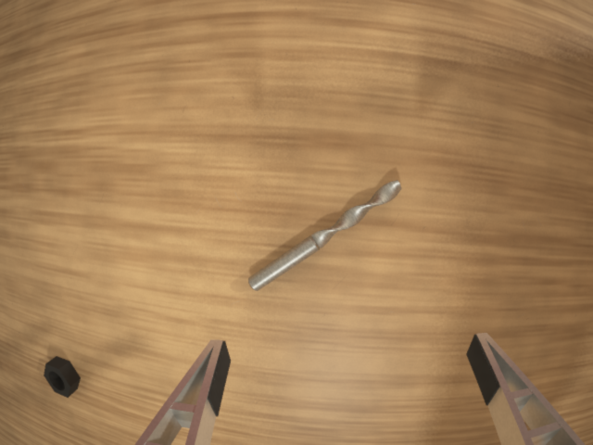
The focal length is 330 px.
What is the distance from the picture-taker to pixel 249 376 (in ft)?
0.716

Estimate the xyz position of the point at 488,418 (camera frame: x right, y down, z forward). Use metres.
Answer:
(0.154, 0.162, 0.207)

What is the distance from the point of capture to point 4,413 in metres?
0.276

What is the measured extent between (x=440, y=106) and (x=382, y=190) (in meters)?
0.065

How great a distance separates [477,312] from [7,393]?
20.21 inches

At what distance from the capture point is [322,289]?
0.204m

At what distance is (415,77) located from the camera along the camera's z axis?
18.0 centimetres

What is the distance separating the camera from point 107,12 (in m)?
0.192

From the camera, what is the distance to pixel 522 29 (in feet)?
0.541

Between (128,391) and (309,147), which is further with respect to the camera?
(128,391)

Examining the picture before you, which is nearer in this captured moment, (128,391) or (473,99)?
(473,99)

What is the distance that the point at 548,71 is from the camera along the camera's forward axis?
167mm

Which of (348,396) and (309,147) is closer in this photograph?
(309,147)

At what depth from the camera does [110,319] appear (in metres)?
0.225

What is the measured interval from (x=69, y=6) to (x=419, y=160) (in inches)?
11.99

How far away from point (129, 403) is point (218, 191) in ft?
0.674

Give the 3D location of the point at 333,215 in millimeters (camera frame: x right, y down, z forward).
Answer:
(22, -4, 197)
